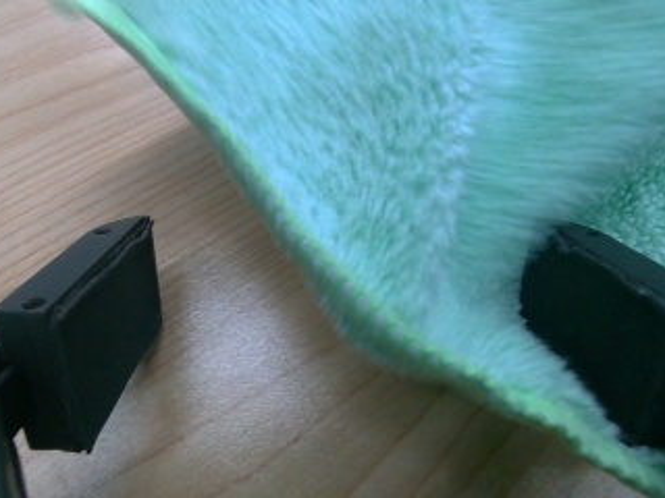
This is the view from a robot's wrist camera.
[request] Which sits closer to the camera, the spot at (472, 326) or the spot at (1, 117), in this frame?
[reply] spot at (472, 326)
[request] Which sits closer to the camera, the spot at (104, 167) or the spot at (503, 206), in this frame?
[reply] spot at (503, 206)
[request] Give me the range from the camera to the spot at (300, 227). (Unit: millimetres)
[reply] 90
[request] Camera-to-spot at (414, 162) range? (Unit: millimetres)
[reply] 96
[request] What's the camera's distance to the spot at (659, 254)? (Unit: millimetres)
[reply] 93
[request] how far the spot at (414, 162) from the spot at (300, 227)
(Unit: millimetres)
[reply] 28
